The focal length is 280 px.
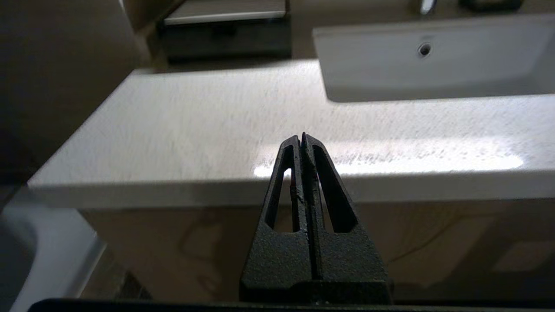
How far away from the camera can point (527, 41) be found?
1.884 feet

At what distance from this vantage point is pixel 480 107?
32.4 cm

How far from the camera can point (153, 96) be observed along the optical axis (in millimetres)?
408

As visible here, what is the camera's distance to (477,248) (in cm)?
36.9

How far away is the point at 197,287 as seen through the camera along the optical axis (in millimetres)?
447

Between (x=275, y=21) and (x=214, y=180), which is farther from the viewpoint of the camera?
(x=275, y=21)

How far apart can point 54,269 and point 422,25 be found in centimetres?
82.3

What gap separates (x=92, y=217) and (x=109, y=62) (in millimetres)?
353

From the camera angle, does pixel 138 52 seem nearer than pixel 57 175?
No

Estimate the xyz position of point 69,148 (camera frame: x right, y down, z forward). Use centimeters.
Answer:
(-24.4, -1.3, 33.1)

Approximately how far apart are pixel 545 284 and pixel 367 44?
1.709 feet

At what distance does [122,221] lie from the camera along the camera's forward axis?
0.328 metres

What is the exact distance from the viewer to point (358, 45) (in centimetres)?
60.5

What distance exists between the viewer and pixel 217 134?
330mm

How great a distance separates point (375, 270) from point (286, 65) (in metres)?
0.417

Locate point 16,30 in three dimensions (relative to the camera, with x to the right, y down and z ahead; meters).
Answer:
(-0.471, -0.235, 0.513)

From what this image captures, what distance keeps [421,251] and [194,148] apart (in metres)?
0.321

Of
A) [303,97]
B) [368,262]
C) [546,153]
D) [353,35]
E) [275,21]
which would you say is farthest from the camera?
[353,35]

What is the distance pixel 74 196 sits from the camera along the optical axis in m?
0.296

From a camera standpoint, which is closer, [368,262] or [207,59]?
[368,262]

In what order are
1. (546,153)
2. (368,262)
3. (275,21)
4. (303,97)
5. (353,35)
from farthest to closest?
1. (353,35)
2. (275,21)
3. (303,97)
4. (546,153)
5. (368,262)

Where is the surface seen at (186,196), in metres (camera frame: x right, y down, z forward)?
(-0.092, 0.038, 0.291)

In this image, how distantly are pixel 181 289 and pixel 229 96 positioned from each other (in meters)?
0.317
